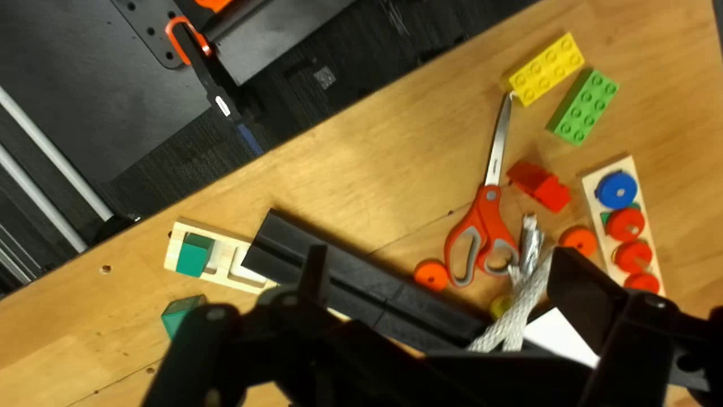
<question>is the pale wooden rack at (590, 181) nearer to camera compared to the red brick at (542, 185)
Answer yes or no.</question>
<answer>No.</answer>
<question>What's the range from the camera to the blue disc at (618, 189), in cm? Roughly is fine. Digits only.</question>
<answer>41</answer>
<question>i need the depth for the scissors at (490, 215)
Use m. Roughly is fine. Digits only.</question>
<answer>0.43</answer>
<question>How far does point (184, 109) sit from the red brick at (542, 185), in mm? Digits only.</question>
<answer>357</answer>
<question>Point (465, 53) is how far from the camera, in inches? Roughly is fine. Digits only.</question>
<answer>15</answer>
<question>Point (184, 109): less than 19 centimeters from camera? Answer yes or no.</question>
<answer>No.</answer>
